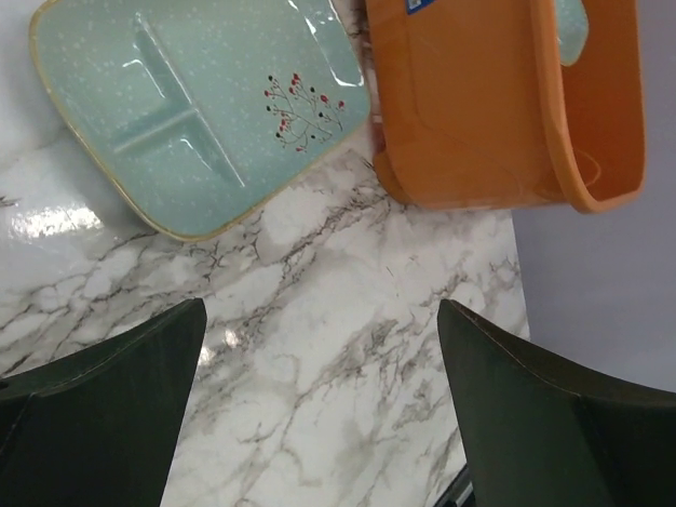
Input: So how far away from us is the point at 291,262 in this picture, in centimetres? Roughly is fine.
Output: It's 32 cm away.
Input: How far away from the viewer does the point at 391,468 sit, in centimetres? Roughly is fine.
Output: Roughly 39 cm from the viewpoint.
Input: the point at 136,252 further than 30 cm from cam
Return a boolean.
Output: False
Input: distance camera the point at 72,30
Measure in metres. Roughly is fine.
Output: Close to 0.21 m.
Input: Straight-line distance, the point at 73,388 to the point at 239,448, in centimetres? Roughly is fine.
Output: Roughly 23 cm.
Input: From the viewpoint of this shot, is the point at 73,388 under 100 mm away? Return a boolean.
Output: True
